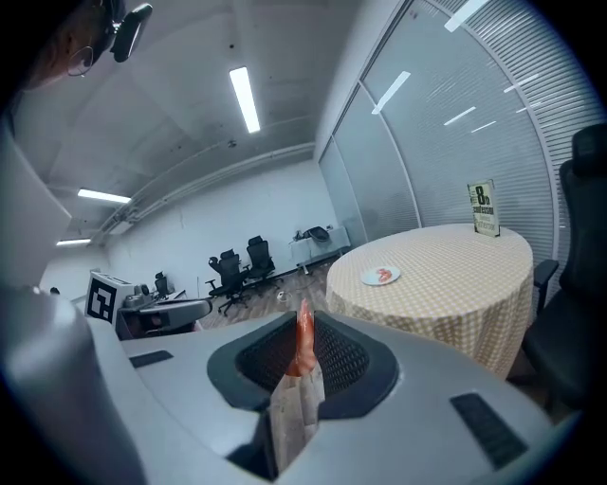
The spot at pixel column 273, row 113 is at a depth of 2.49 metres.
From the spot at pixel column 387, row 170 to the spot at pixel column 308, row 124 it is 2.52 metres.
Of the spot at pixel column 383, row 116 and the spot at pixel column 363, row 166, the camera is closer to the spot at pixel column 383, row 116.
